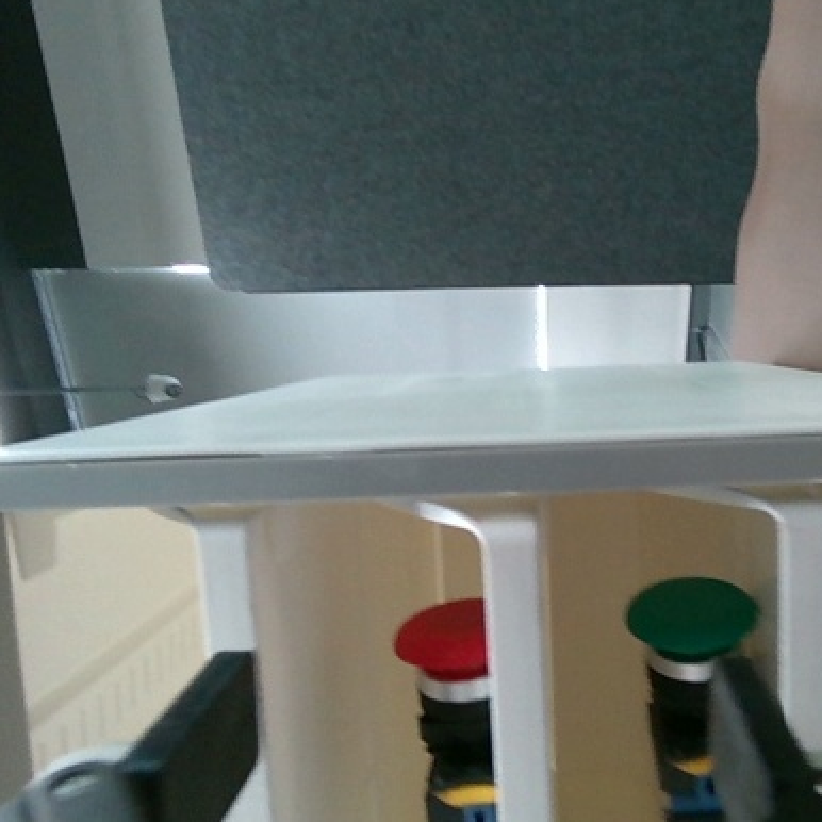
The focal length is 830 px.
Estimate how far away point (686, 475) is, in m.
0.180
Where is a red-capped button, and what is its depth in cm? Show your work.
Location: (452, 639)
Endpoints: (440, 603), (440, 682)
Size in the image = 682 − 603 = 79 px
Physical size ≈ 2.3 cm
Distance from the camera = focal length × physical size ÷ size in the image = 830 × 2.3 ÷ 79 = 24.2 cm
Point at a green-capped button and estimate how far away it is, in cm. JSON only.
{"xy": [695, 616], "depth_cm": 24.2}
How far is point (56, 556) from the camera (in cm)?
21.9
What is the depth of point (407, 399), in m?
0.312
